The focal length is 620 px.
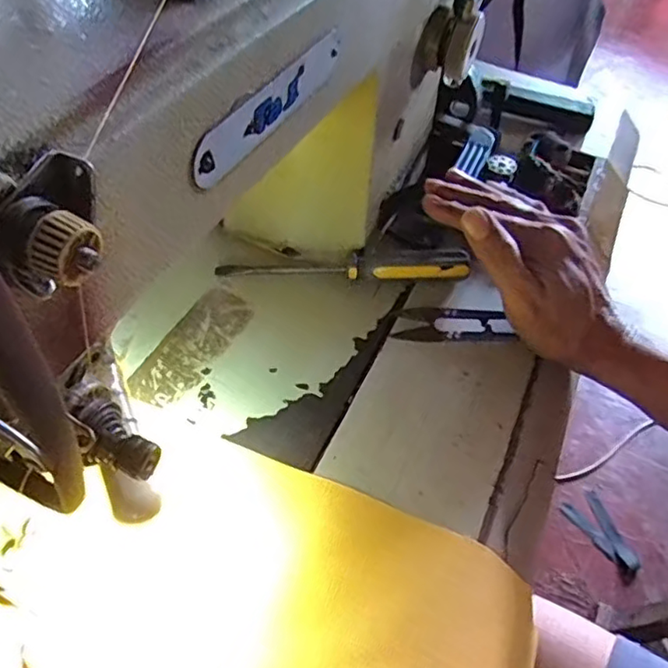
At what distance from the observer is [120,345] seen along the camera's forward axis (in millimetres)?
381

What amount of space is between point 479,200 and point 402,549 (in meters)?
0.224

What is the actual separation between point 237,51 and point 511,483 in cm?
26.3

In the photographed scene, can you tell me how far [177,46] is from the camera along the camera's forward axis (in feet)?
0.601

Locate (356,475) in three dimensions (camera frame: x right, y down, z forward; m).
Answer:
(0.012, 0.076, 0.334)

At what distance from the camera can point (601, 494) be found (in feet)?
3.908

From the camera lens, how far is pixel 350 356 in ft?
1.280

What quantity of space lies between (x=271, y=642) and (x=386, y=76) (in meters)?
0.291

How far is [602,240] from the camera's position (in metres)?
0.503

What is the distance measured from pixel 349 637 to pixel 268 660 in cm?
3.7

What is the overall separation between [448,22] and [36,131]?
31.9 cm

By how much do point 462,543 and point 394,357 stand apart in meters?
0.122

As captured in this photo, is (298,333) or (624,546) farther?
(624,546)

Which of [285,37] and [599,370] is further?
[599,370]

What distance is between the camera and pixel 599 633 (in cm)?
45.7

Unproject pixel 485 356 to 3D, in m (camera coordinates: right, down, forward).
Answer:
(0.095, 0.014, 0.389)

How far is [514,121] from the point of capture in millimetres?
576

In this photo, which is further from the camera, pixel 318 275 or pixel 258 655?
pixel 318 275

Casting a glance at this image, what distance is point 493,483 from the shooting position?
337 millimetres

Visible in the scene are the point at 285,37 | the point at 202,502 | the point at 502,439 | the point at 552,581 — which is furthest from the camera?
the point at 552,581

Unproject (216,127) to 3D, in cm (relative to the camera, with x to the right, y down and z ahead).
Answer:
(-3.8, -6.7, 20.1)

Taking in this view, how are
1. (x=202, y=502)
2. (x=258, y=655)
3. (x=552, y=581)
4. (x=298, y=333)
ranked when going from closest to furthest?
(x=258, y=655) < (x=202, y=502) < (x=298, y=333) < (x=552, y=581)

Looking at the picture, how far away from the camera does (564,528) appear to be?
1.146 m
